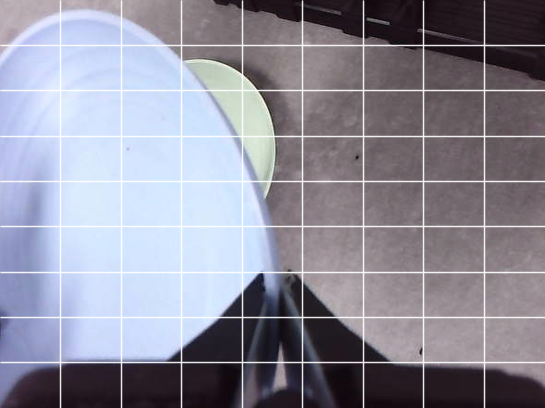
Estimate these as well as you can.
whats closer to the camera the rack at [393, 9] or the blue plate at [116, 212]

the blue plate

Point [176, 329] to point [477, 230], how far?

247 mm

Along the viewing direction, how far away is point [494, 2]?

328 mm

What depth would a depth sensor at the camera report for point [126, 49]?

164 mm

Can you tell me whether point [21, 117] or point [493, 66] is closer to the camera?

point [21, 117]

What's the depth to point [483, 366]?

312 mm

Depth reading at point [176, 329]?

183 mm

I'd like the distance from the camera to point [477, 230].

323 mm

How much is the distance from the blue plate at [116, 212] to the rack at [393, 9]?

283 mm

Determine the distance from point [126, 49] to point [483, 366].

318 mm

